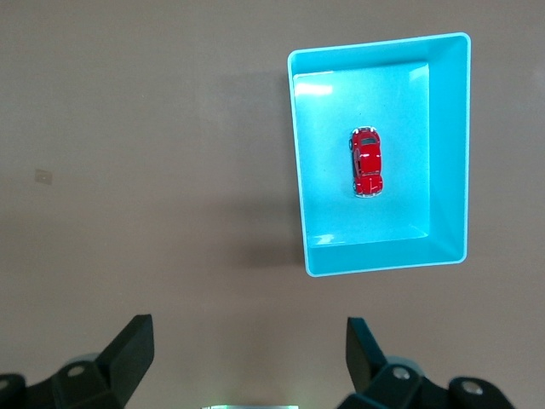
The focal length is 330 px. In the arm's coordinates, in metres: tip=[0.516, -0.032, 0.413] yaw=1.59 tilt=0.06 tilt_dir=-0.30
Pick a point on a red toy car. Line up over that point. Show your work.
Red toy car: pixel (366, 155)
Where the gripper would land: (270, 198)
Offset right in the picture ≈ 0.154 m
Offset up in the picture ≈ 0.073 m
Picture right, in the arm's axes = (cos(yaw), sin(yaw)) = (cos(1.59), sin(1.59)) = (-0.019, 1.000)
Picture up, in the arm's axes = (-sin(yaw), cos(yaw)) = (-1.000, -0.019)
Move = offset right * picture right + offset up * picture up = 0.154 * (-0.019, 1.000) + 0.073 * (-1.000, -0.019) = (-0.076, 0.153) m
Target = tip + move = (0.516, -0.032) + (-0.076, 0.153) = (0.440, 0.121) m
Length of the move = sqrt((-0.076)^2 + 0.153^2) = 0.171 m
Lined up to begin with (within 0.02 m)? 0.171 >= 0.02, so no
